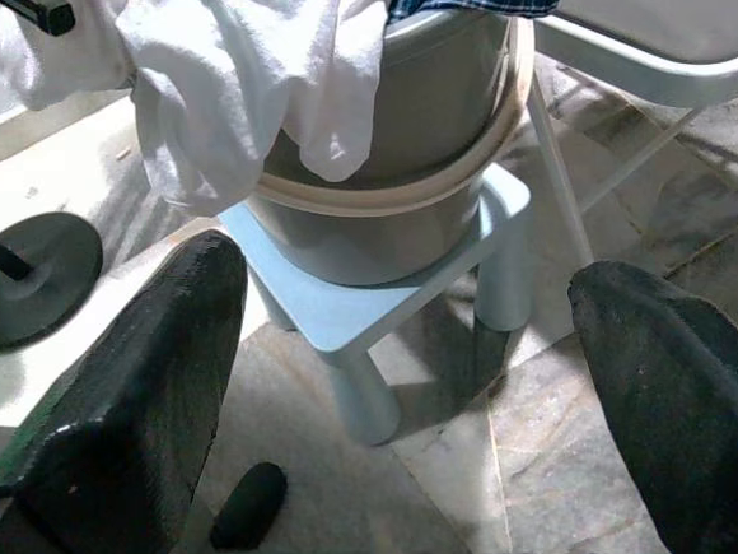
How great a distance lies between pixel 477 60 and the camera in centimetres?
30.9

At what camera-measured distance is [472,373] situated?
2.535 ft

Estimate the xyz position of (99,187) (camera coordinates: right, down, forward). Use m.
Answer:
(-0.594, -0.197, 1.116)

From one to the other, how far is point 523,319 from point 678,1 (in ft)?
1.457

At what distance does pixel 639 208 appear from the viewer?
862 millimetres

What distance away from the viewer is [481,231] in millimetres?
554

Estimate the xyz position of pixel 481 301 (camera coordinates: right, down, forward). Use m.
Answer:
(0.164, 0.035, 0.753)

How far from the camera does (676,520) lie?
0.071 metres

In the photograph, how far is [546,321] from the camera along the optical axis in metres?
0.793

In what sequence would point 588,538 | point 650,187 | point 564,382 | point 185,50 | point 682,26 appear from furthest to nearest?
point 650,187 > point 564,382 > point 588,538 > point 682,26 > point 185,50

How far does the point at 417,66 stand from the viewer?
0.924ft

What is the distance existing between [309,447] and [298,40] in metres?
0.635

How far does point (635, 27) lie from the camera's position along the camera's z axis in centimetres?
49.0

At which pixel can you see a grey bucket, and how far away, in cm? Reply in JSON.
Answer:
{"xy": [434, 134], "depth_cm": 34.2}

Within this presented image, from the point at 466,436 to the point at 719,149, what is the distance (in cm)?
67.6

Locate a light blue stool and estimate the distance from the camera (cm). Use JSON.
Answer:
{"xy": [345, 311], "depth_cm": 54.1}

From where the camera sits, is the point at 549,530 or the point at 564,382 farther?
the point at 564,382

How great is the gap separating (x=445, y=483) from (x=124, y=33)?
652 mm

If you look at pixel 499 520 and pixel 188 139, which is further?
pixel 499 520
